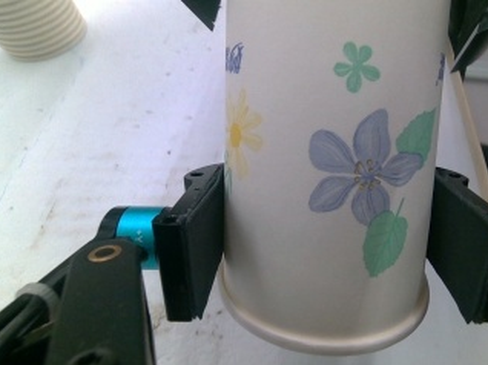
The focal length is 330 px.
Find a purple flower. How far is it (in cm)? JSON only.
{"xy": [362, 170], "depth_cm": 7.3}
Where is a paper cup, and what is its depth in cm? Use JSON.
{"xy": [335, 63], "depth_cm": 6.8}
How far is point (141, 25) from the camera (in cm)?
31.0
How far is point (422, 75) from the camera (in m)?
0.072
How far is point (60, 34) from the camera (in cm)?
28.3
